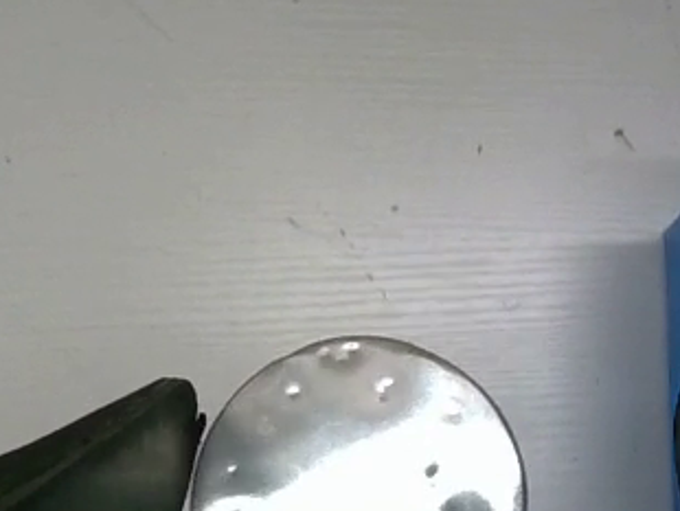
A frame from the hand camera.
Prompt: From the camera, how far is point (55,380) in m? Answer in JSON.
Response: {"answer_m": 0.307}

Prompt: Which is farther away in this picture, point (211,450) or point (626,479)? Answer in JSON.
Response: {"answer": "point (626,479)"}

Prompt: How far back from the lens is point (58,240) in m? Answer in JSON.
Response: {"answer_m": 0.320}

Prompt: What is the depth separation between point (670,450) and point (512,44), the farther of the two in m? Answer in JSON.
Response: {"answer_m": 0.043}

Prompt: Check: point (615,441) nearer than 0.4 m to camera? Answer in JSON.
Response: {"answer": true}

